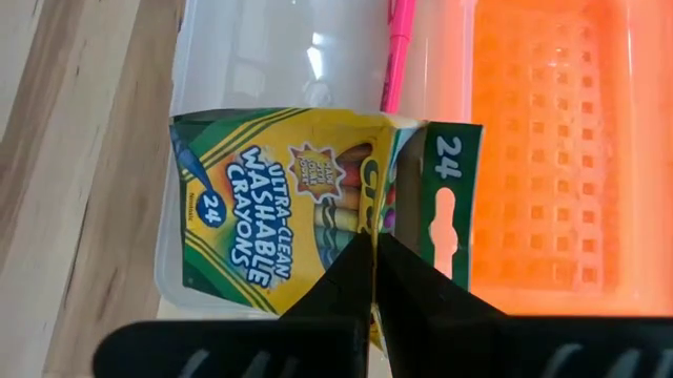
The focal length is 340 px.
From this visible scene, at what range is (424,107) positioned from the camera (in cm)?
18.9

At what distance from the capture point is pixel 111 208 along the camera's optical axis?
0.164 meters

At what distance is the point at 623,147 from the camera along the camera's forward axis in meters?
0.204

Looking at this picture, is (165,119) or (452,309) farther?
(165,119)

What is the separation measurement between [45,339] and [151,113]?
115 mm

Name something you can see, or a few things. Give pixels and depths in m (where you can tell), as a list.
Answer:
- clear plastic box (263, 63)
- orange grid tray (547, 158): 0.198 m
- orange-red stick (398, 53): 0.187 m
- yellow-and-green crayon box (276, 227)

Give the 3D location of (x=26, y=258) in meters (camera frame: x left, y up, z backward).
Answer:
(0.147, -0.033, -0.156)

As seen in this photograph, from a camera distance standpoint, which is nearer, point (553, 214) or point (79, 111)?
point (79, 111)

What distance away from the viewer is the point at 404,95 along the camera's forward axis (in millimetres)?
189

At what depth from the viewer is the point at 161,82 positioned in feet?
0.571

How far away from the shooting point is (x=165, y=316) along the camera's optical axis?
161 mm

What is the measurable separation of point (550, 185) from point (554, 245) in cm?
3.4

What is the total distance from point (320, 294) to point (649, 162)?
0.238 m

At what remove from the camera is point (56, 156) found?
0.163m

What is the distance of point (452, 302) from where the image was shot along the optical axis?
6.3cm

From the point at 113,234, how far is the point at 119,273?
0.019 meters

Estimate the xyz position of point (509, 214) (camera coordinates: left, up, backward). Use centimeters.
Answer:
(-9.3, -1.5, -19.0)

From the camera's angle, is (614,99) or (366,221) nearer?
(366,221)
